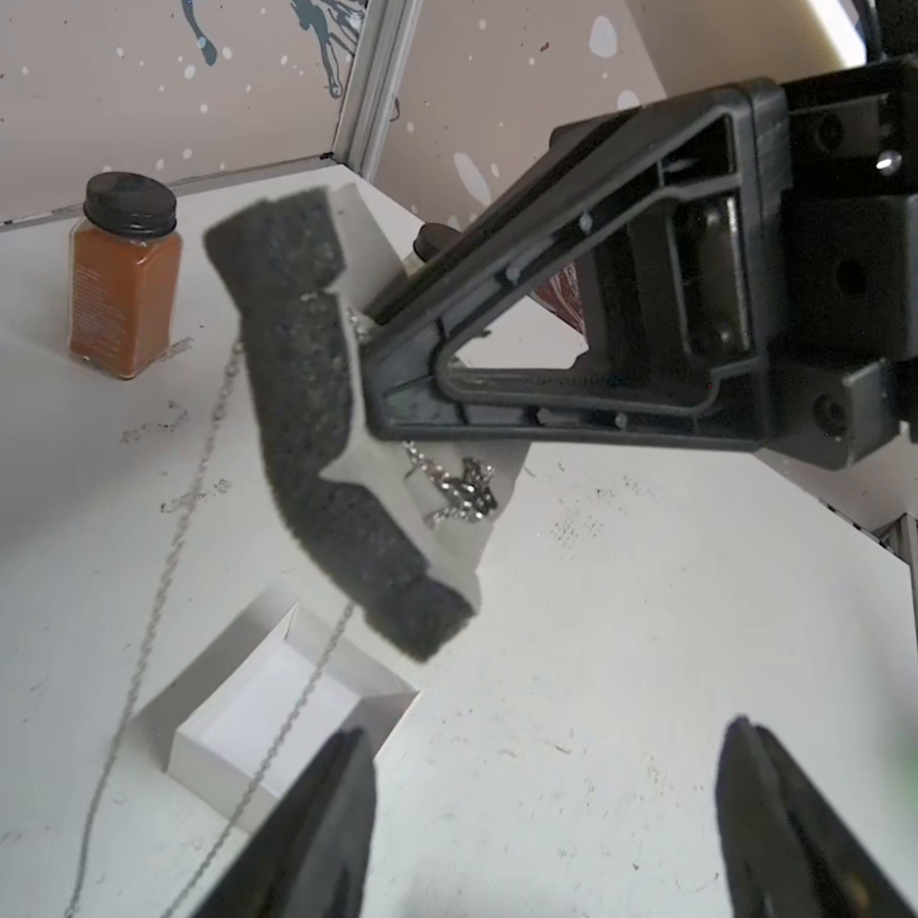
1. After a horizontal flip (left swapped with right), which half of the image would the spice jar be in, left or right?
Right
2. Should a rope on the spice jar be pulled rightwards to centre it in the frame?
Yes
